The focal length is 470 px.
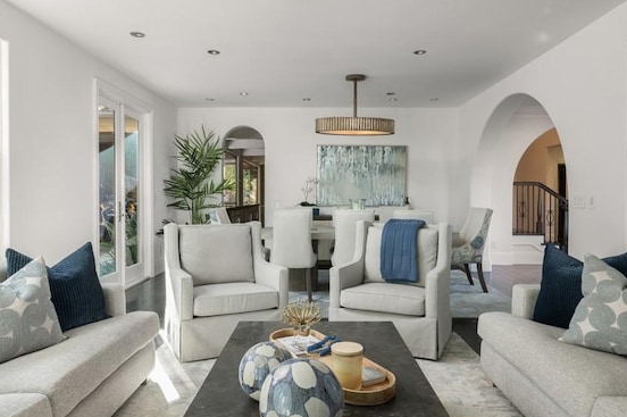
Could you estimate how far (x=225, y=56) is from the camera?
470 centimetres

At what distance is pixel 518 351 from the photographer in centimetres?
234

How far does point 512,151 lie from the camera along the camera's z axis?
7.71 m

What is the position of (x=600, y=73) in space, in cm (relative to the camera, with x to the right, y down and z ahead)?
(220, -104, 361)

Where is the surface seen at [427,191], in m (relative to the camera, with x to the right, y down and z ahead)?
(1.88, -0.28, 7.78)

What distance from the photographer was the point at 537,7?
11.1 ft

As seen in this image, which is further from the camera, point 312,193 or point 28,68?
point 312,193

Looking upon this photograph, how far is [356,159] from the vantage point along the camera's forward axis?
781 centimetres

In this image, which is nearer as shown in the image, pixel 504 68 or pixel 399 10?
pixel 399 10

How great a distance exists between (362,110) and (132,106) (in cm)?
356

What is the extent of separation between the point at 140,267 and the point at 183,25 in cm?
361

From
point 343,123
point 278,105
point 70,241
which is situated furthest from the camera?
point 278,105

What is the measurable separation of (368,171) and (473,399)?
5.41 m

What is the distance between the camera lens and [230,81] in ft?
19.0

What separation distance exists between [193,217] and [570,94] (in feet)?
16.8

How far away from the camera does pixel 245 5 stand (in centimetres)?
339

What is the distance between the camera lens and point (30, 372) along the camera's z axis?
1910mm

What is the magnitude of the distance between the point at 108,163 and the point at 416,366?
4501 mm

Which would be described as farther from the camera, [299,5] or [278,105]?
[278,105]

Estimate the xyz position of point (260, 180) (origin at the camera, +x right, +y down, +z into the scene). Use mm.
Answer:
(-1292, -695, 11644)

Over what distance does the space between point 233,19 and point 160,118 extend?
358cm

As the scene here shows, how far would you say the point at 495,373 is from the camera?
8.79ft

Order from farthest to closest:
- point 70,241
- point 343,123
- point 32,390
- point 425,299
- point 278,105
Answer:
1. point 278,105
2. point 343,123
3. point 70,241
4. point 425,299
5. point 32,390
